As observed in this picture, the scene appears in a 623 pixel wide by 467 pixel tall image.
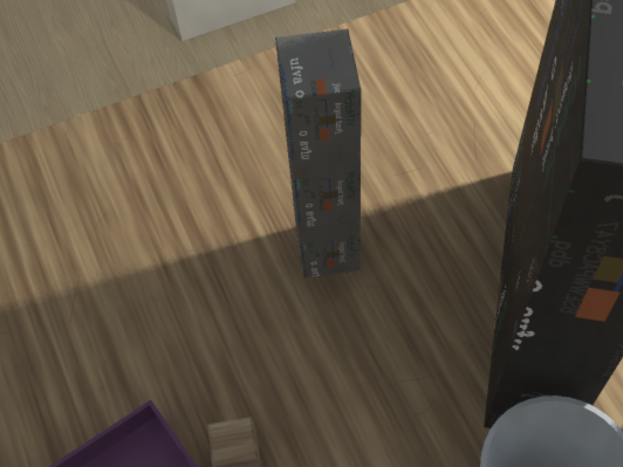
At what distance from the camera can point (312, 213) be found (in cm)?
55.0

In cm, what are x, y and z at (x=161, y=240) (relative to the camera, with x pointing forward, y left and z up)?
(63.7, 10.3, -0.5)

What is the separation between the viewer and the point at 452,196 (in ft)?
2.12

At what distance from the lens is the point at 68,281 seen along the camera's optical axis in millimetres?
623

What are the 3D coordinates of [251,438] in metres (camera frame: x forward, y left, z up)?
(0.533, 0.035, -0.119)

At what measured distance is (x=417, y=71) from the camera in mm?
707

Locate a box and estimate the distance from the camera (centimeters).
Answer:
[323, 148], 49.7 centimeters

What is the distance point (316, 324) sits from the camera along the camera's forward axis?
0.60 meters

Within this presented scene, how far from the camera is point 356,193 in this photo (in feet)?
1.77

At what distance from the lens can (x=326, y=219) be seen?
0.56 m

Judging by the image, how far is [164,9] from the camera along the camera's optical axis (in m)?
2.06
